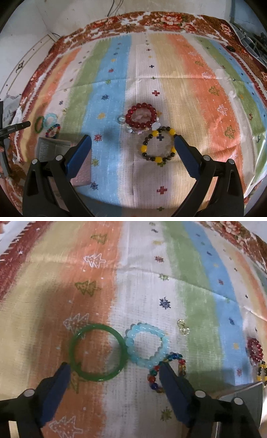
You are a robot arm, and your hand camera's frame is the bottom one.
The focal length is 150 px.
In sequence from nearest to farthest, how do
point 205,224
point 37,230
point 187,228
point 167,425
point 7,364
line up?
1. point 7,364
2. point 167,425
3. point 37,230
4. point 187,228
5. point 205,224

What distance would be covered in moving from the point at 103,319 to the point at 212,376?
0.218 m

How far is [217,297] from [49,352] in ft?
1.191

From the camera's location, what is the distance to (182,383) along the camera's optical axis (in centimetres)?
9.1

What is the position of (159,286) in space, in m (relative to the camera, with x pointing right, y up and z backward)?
(0.049, 0.079, -0.261)

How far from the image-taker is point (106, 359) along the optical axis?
0.186m

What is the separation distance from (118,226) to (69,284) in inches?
8.86

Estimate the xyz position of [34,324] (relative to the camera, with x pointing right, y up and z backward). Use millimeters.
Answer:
(-138, 7, -170)

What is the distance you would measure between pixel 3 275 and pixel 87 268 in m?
0.168

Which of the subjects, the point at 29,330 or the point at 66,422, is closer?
the point at 66,422

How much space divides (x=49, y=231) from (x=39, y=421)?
0.371 metres

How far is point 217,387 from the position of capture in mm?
228

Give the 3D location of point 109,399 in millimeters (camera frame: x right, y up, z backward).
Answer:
(-28, -89, -168)

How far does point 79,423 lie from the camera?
5.67 inches

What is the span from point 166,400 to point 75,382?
12.9 cm

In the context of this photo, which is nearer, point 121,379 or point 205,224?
point 121,379

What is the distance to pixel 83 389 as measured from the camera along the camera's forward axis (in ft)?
0.532

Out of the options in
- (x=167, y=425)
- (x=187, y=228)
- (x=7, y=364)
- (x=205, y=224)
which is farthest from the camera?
(x=205, y=224)

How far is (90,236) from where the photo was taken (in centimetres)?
26.5

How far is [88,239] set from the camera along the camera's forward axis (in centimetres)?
26.0

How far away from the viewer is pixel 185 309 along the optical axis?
26.3cm

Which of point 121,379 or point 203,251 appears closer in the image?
point 121,379

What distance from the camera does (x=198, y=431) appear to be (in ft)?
0.167
